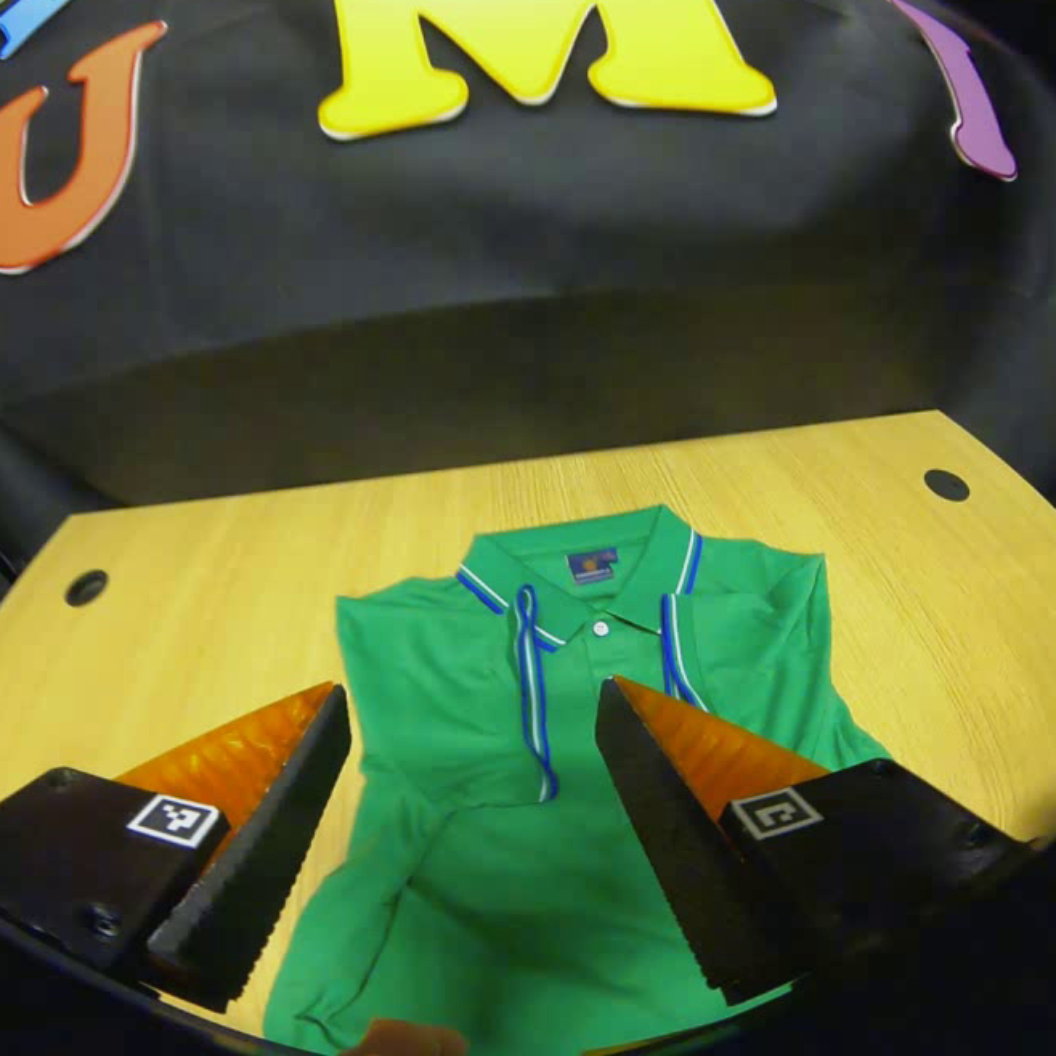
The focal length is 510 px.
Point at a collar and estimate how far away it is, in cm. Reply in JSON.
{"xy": [493, 572], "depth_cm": 33.2}
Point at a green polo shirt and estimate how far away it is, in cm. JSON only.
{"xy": [464, 844], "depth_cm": 18.2}
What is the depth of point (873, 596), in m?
0.252
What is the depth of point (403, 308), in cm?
35.6
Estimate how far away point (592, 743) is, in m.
0.222
